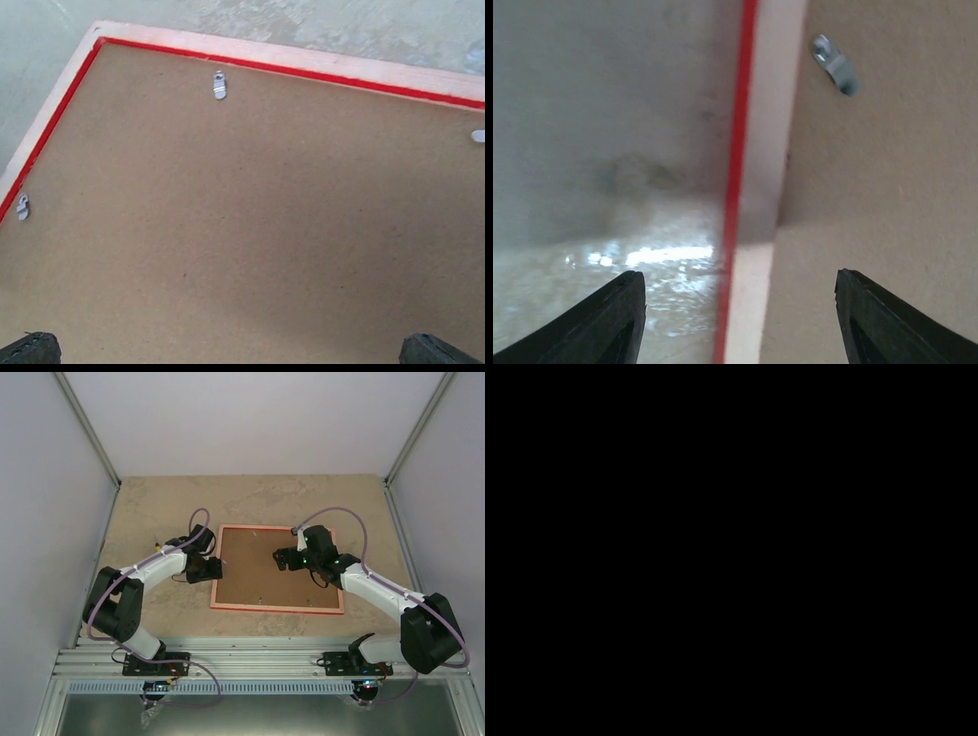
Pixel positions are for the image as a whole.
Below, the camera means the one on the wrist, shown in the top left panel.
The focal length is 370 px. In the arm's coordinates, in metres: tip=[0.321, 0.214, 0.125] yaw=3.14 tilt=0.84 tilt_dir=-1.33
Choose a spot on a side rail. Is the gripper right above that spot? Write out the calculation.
Side rail: pixel (1, 200)
Where the gripper would land: (283, 358)
Gap right in the picture ≈ -0.201 m
Gap up in the picture ≈ 0.107 m
Picture right, in the arm's axes = (cos(yaw), sin(yaw)) = (cos(3.14), sin(3.14)) = (-1.000, 0.002)
Picture up, in the arm's axes = (-sin(yaw), cos(yaw)) = (-0.002, -1.000)
Move = gap right × picture right + gap up × picture up = -0.201 × (-1.000, 0.002) + 0.107 × (-0.002, -1.000) = (0.201, -0.107) m
New position = tip + move = (0.321, 0.214) + (0.201, -0.107) = (0.522, 0.107) m
Distance to move = √(0.201² + (-0.107)²) = 0.228 m
Lined up (within 0.02 m)? 0.228 ≥ 0.02, so no
